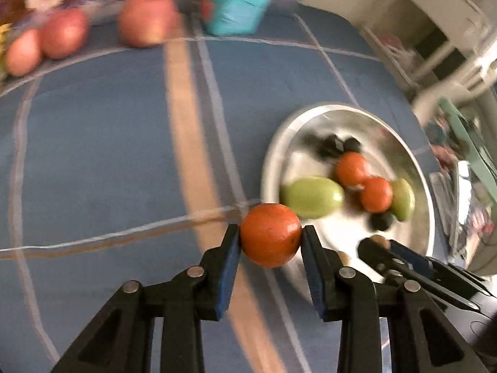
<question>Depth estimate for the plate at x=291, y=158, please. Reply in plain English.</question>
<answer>From the lens, the plate at x=291, y=158 is about 21.6 cm away.</answer>
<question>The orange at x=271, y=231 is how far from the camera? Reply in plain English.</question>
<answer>From the viewpoint of this photo, the orange at x=271, y=231 is 10.4 cm away.</answer>
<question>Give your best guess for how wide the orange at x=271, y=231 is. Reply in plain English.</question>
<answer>From the image, the width of the orange at x=271, y=231 is estimated at 3.1 cm.</answer>
